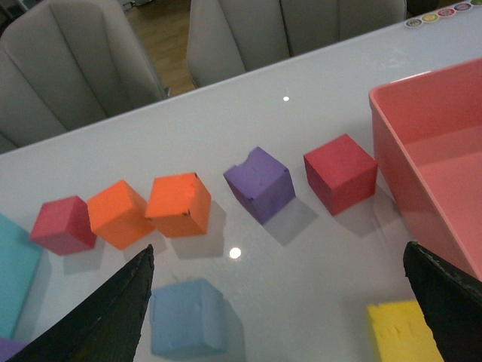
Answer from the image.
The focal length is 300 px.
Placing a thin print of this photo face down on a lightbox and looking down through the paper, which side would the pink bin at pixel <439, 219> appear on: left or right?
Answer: left
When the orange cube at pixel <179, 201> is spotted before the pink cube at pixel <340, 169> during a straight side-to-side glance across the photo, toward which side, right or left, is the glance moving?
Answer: right
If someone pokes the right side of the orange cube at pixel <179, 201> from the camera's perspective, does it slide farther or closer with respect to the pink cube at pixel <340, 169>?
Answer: farther
